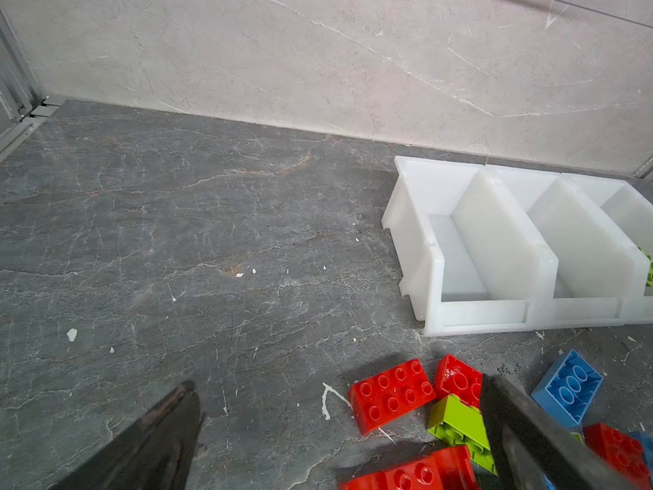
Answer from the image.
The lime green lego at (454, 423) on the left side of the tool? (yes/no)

No.

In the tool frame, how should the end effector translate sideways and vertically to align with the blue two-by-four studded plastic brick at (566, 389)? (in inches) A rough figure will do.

Right 8 in, down 6 in.

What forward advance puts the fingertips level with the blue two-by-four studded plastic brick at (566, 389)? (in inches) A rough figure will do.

4 in.

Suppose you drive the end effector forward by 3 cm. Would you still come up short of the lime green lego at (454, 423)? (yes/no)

Yes.

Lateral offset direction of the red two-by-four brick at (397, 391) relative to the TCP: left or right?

Right.

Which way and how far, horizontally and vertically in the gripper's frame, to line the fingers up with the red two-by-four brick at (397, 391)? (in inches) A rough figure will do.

Right 2 in, down 5 in.

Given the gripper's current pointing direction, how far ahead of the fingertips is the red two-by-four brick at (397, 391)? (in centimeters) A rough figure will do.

9 cm.

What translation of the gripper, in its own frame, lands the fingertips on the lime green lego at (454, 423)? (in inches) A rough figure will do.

Right 3 in, down 5 in, forward 3 in.

